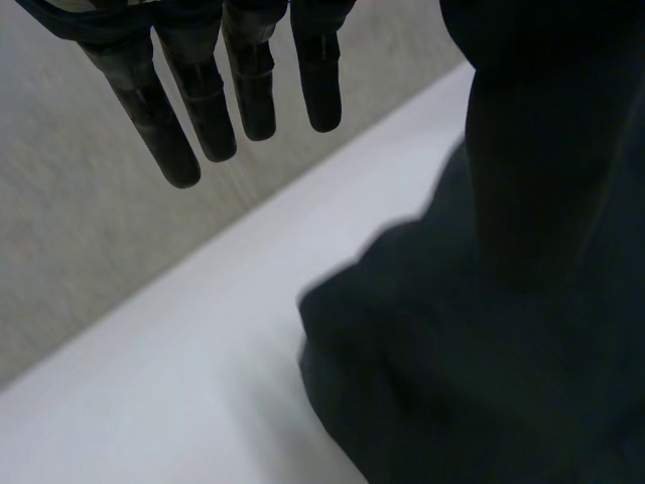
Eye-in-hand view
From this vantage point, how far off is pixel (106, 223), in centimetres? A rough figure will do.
59 centimetres
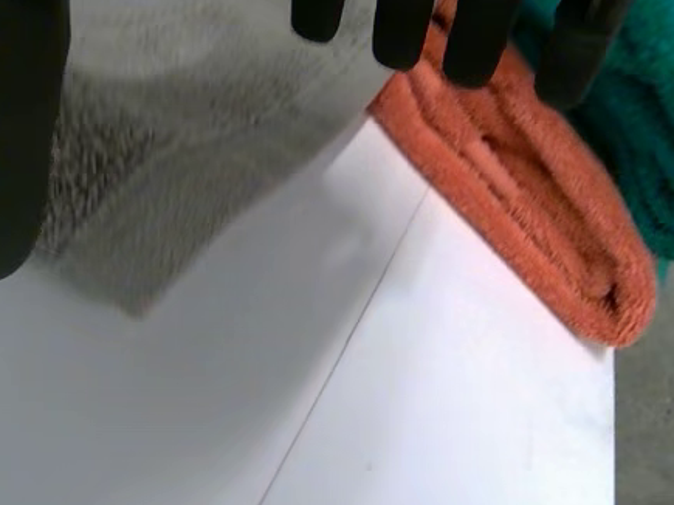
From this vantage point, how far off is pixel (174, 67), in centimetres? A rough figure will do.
21 centimetres
